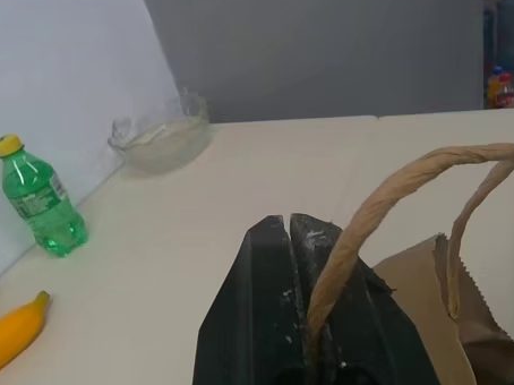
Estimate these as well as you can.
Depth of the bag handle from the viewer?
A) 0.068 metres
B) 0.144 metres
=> A) 0.068 metres
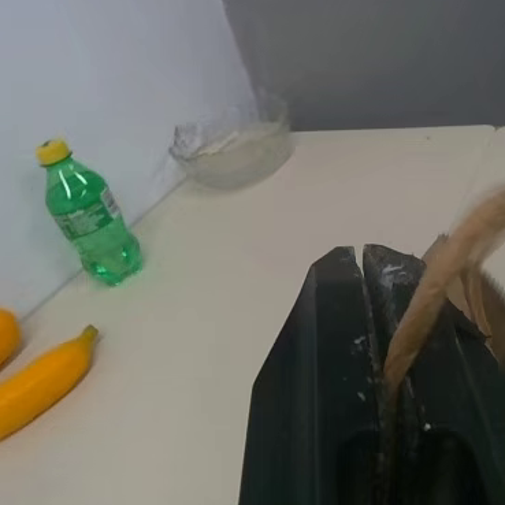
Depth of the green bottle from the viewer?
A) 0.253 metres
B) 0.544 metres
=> B) 0.544 metres
